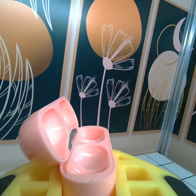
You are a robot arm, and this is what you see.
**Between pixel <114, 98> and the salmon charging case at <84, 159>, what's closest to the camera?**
salmon charging case at <84, 159>

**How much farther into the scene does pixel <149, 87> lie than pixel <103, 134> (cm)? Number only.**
69.4

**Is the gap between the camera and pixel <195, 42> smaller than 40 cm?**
Nope

